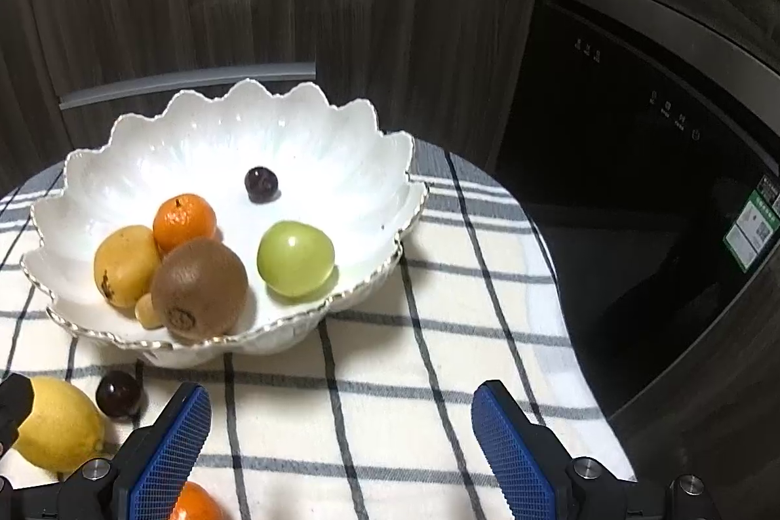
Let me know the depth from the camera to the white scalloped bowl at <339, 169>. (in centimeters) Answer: Roughly 32.8cm
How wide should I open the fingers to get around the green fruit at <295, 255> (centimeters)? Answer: Roughly 4.7cm
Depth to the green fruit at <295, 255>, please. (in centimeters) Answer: Roughly 23.6cm
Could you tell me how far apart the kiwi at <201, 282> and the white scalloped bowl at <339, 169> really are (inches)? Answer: Roughly 6.6in
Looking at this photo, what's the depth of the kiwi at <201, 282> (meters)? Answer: Roughly 0.209m
